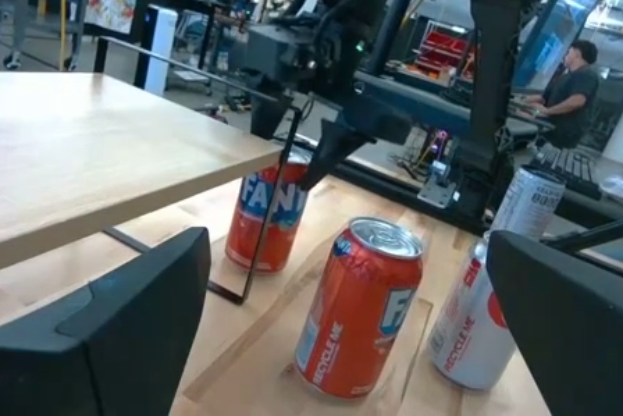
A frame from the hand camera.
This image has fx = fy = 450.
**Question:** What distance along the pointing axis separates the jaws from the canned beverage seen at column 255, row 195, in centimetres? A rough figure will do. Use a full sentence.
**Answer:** Along the gripper's pointing direction, the canned beverage seen at column 255, row 195 lies ahead of the fingertips by 30 centimetres.

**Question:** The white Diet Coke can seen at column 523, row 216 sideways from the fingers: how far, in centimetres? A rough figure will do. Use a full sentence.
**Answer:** The left/right gap between the gripper fingers and the white Diet Coke can seen at column 523, row 216 measures 19 centimetres right.

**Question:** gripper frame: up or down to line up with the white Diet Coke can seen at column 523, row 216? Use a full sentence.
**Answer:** For pointing at the white Diet Coke can seen at column 523, row 216, the required vertical shift in the end effector's frame is down.

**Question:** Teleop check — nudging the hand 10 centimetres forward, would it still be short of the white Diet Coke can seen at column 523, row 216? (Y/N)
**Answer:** Y

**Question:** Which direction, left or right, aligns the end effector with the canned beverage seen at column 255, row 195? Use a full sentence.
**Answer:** In this image, the canned beverage seen at column 255, row 195 sits on the gripper's left.

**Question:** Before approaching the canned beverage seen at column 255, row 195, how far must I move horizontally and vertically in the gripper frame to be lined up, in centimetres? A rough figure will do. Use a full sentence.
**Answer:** To line the gripper up with the canned beverage seen at column 255, row 195 in its own frame, it should move 6 centimetres left and 11 centimetres down.

